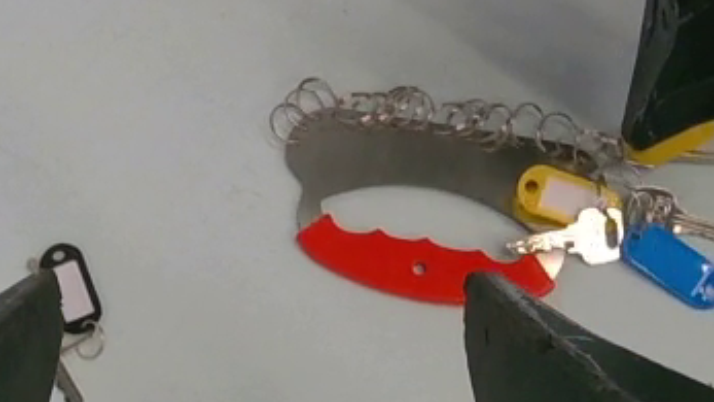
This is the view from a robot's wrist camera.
Would an arrow drawn from the gripper pointing toward the yellow key at column 552, row 194 aim to the left or right? right
If the robot was trying to centre the silver key at column 593, row 240, did its aim overshoot to the right? no
